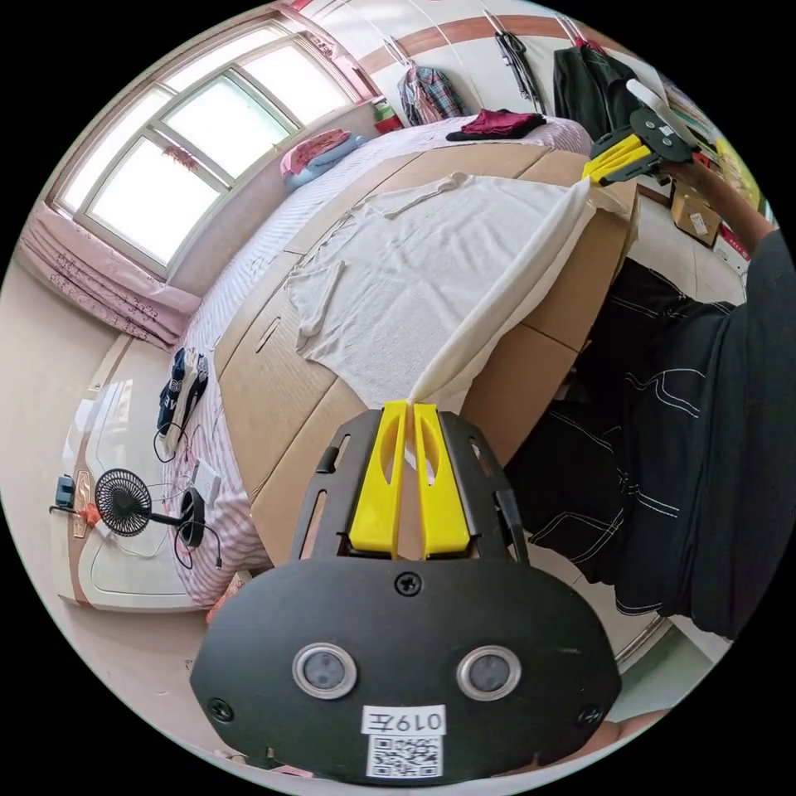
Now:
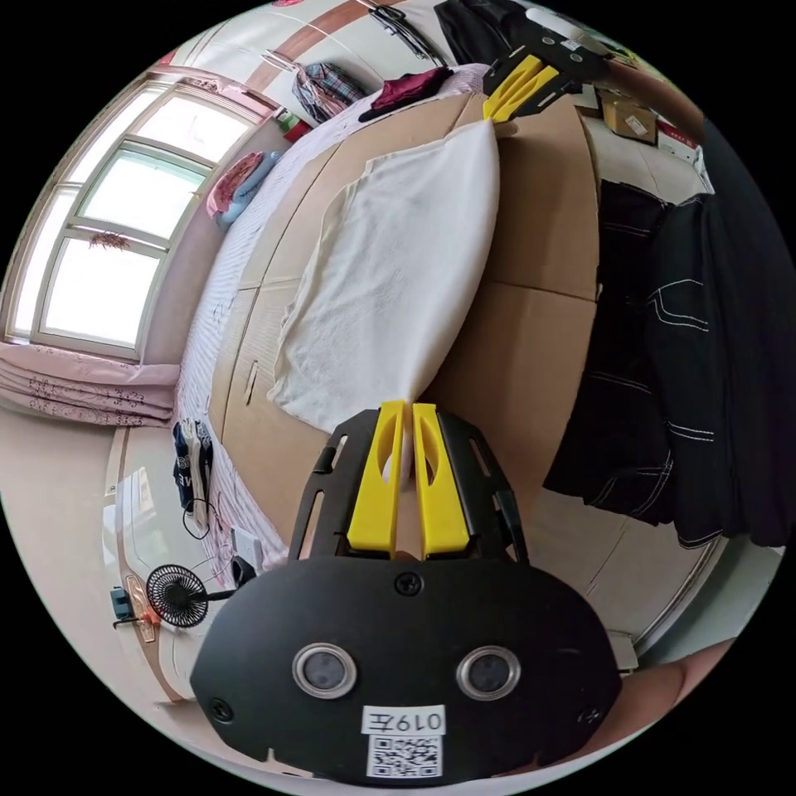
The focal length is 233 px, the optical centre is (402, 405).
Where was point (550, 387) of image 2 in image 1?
[518, 410]
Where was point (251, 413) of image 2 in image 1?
[258, 361]
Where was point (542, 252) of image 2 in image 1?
[549, 304]
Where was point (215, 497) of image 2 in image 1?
[192, 428]
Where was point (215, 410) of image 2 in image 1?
[223, 349]
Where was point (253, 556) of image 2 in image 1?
[208, 491]
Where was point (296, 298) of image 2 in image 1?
[336, 275]
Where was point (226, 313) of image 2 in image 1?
[265, 267]
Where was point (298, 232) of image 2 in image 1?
[357, 220]
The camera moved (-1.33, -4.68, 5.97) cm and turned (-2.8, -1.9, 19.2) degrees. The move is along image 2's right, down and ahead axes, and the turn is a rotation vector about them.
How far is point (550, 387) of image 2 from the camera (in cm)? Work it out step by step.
In image 1: (518, 410)
Lens distortion: too large to triangulate
Estimated depth ~ 26.6 cm
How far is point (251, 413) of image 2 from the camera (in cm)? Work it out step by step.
In image 1: (258, 361)
Lens distortion: too large to triangulate
Estimated depth ~ 70.5 cm
